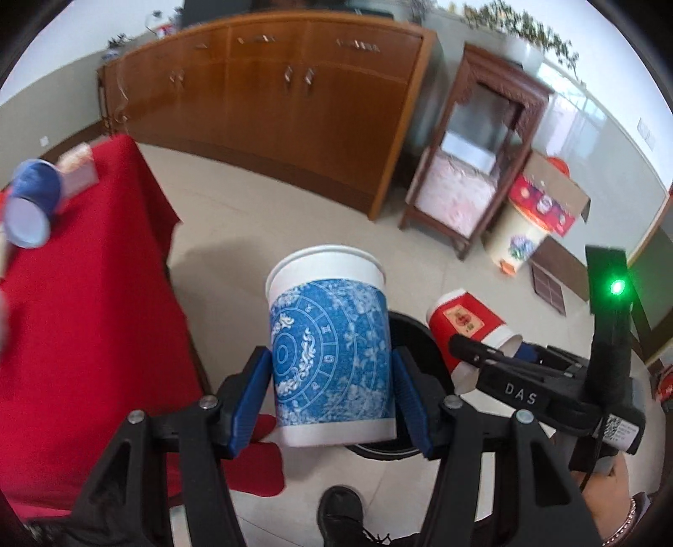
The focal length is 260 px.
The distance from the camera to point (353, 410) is 9 centimeters.
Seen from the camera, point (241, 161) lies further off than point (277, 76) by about 37 centimeters.
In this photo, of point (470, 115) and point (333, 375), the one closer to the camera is point (333, 375).
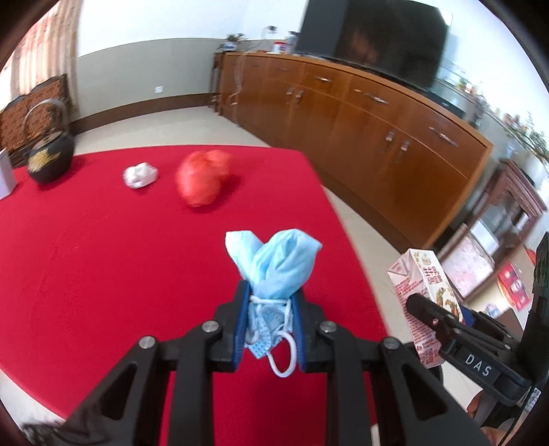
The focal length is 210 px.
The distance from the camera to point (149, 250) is 22 centimeters.
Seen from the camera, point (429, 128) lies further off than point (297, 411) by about 50 centimeters.
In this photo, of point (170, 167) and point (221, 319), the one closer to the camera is point (221, 319).
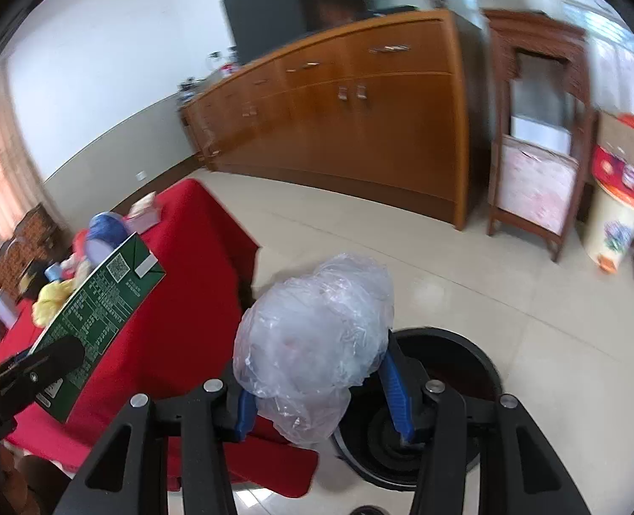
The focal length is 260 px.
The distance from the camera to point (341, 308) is 9 centimeters.
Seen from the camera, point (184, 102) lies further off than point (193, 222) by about 167 centimeters.
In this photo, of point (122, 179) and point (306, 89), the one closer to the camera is point (306, 89).
